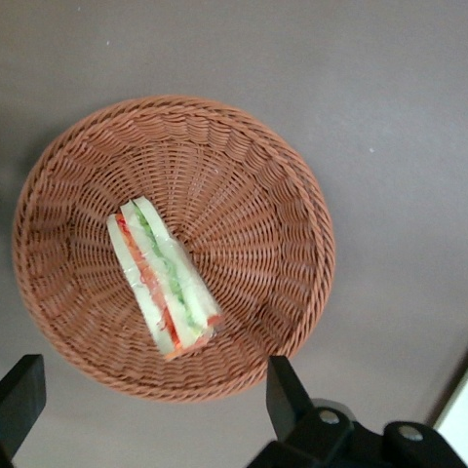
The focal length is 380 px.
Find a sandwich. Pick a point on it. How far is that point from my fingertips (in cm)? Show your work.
Where the fingertips would meet: pixel (158, 360), depth ≈ 16.3 cm
Sandwich: pixel (164, 285), depth ≈ 30.1 cm
Ahead = object depth − fingertip depth = 30.1 − 16.3 = 13.8 cm
Right of the fingertips ≈ -0.6 cm
Down from the fingertips ≈ -1.6 cm
Distance = √(ahead² + right² + down²) = √(13.8² + (-0.6)² + (-1.6)²) = 13.9 cm
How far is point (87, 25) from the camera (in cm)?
34.5
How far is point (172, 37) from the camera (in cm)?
34.3
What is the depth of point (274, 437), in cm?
45.2
